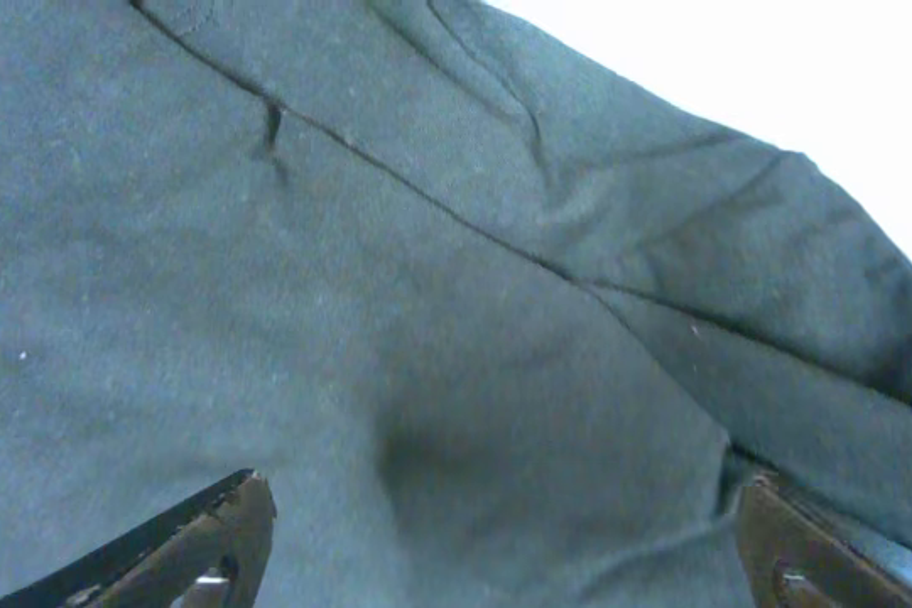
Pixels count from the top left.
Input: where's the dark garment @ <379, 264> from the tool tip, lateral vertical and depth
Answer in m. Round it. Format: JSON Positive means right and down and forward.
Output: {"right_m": -0.03, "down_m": -0.02, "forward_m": 0.07}
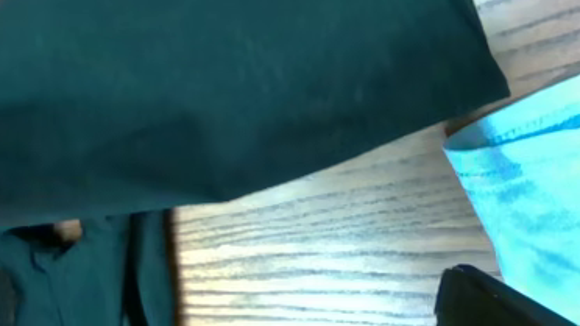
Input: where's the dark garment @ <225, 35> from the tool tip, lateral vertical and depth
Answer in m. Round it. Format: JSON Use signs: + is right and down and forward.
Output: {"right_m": 0.00, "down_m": -0.01, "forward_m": 0.14}
